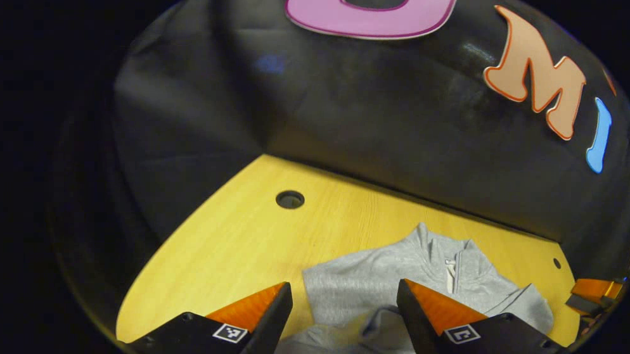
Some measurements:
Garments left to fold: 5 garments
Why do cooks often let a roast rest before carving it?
Resting helps the meat hold on to its juices when it is cut.

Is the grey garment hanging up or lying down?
Lying down

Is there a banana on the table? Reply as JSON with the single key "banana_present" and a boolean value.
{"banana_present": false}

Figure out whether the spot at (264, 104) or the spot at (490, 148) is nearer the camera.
The spot at (490, 148).

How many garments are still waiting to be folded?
5 garments

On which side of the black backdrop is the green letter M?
The M is orange-tan, on the right

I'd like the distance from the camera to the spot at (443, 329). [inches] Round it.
2 in.

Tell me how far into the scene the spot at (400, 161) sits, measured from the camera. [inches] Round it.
13 in.

